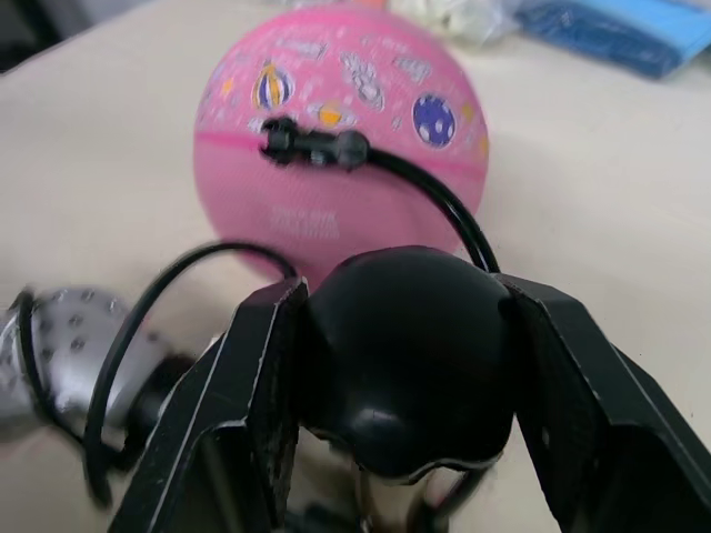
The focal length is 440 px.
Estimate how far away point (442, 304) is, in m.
0.080
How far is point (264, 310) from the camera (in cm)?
7.7
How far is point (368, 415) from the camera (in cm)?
7.0
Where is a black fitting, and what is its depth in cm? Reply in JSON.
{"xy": [322, 149], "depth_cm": 17.7}
